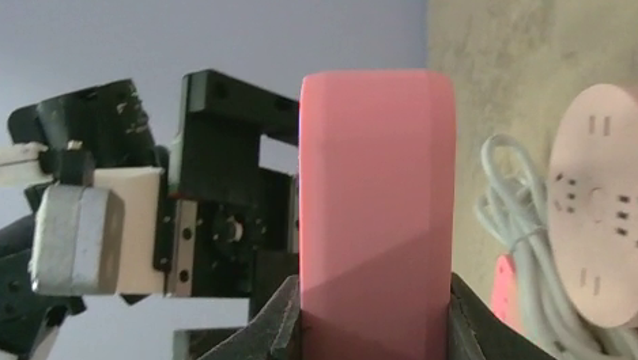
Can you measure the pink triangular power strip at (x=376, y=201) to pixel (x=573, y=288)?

The vector from the pink triangular power strip at (x=376, y=201) to pixel (x=573, y=288) has a length of 17.9 cm.

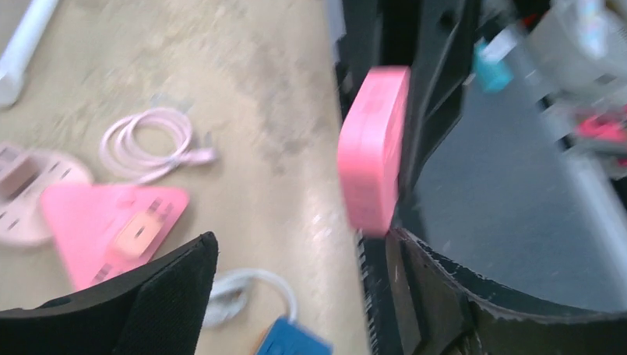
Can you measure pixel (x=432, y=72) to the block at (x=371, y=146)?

The vector from pixel (x=432, y=72) to the block at (x=371, y=146) has a length of 6.0 cm.

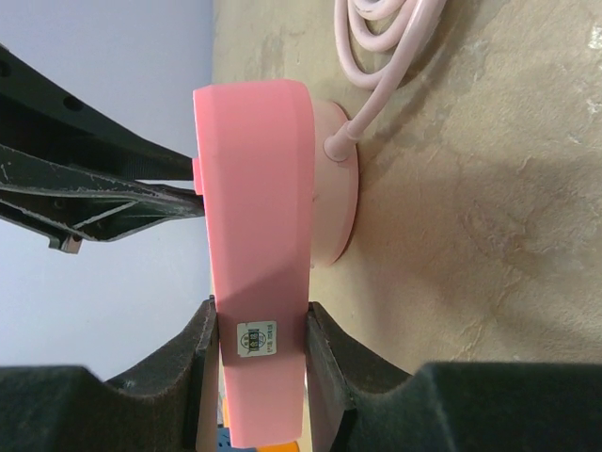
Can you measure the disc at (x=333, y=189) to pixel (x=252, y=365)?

The vector from the disc at (x=333, y=189) to pixel (x=252, y=365) has a length of 10.5 cm.

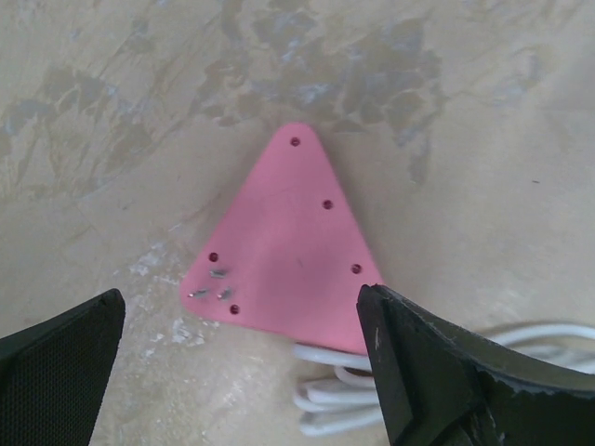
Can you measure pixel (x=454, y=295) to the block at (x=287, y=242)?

The vector from pixel (x=454, y=295) to the block at (x=287, y=242) has a length of 11.8 cm.

